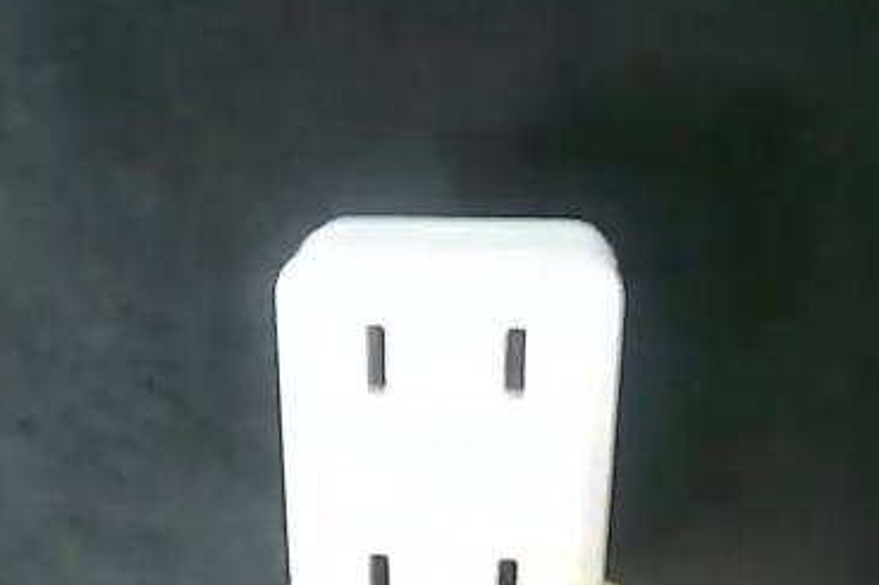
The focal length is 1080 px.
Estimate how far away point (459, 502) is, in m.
0.106
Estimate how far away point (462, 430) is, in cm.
10.4
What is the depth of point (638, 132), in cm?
11.8
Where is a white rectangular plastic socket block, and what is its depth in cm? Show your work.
Pixel: (445, 345)
Edge pixels: (285, 490), (610, 490)
Apparent size = 610 - 285 = 325 px
Actual size ≈ 3.2 cm
Depth = focal length × actual size / apparent size = 1080 × 3.2 / 325 = 10.6 cm
